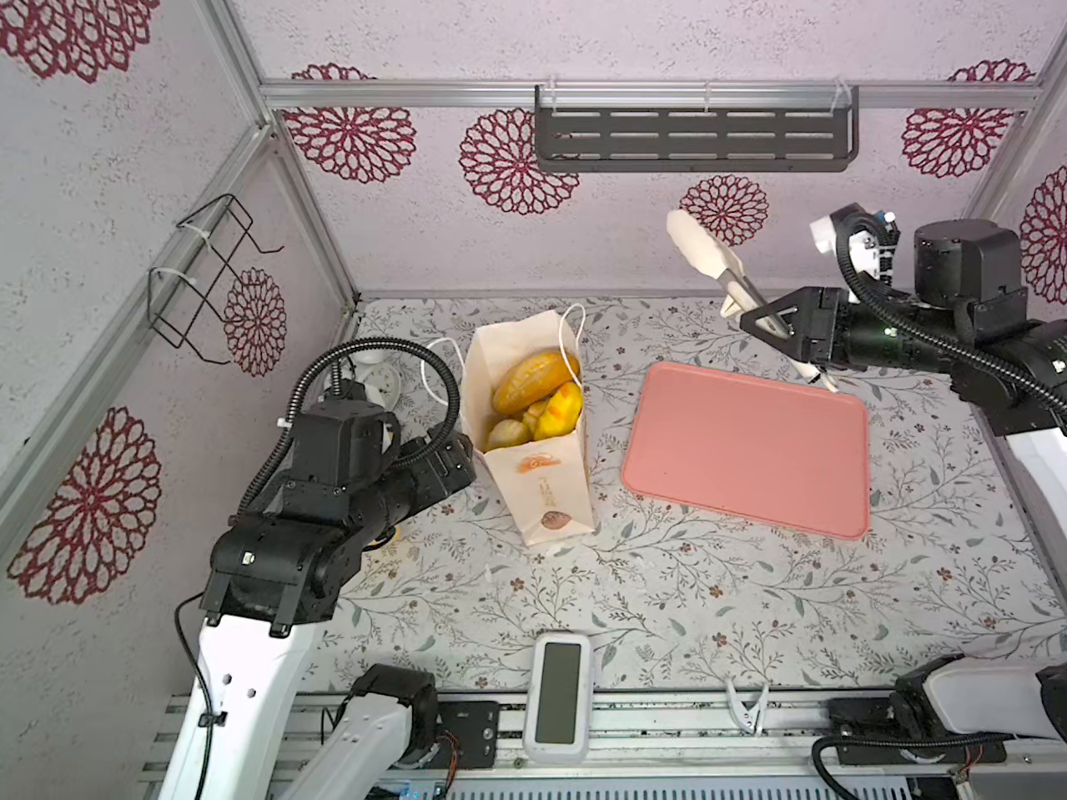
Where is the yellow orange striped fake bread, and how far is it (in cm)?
(565, 407), 79.5 cm
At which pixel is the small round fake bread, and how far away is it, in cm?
(507, 432), 80.7 cm
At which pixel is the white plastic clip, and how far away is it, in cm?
(748, 721), 75.3 cm
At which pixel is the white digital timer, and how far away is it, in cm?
(558, 686), 75.6 cm
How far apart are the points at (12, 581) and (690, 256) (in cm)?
71.7
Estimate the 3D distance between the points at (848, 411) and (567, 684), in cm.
62.6
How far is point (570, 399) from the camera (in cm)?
79.2
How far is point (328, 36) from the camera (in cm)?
89.6
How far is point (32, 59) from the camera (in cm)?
59.4
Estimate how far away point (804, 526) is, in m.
0.923
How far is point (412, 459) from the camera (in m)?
0.592
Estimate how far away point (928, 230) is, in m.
0.466
